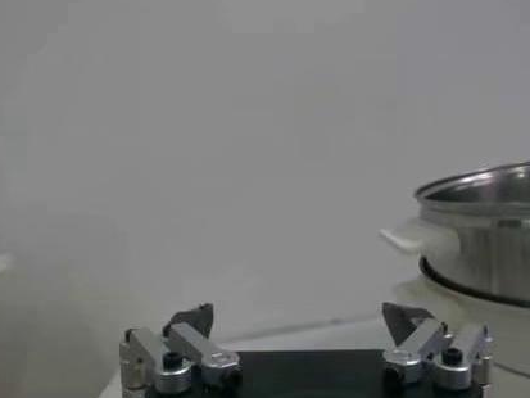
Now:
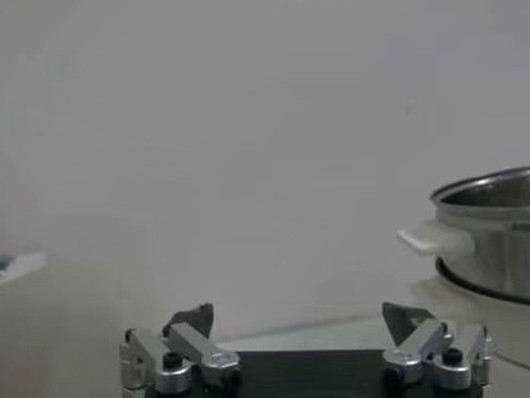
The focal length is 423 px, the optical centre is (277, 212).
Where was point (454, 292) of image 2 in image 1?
[440, 293]
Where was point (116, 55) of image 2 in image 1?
[90, 48]
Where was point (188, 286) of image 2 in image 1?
[165, 289]
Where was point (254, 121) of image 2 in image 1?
[234, 117]
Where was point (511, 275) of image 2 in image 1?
[498, 274]
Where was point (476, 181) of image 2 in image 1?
[461, 179]
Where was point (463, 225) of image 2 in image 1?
[448, 222]
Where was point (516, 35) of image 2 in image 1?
[501, 31]
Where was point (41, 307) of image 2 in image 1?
[11, 311]
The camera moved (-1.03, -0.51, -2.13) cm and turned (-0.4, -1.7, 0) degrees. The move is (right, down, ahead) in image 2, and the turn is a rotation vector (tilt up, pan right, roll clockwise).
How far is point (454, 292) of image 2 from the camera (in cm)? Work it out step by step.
Same point in image 1: (440, 293)
Lens distortion: small
Without the rotation = (440, 293) rotated by (0.4, 1.7, 0) degrees = (454, 291)
Parallax in y = 291 - 292 = -1 px, too small to triangulate
Depth by eye ≈ 37.2 cm
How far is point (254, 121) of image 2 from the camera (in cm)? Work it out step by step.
Same point in image 1: (234, 117)
Lens distortion: small
Without the rotation = (234, 117) rotated by (0.4, 1.7, 0) degrees = (247, 114)
Parallax in x = 247 - 254 = -7 px, too small to triangulate
Depth by eye ≈ 65.8 cm
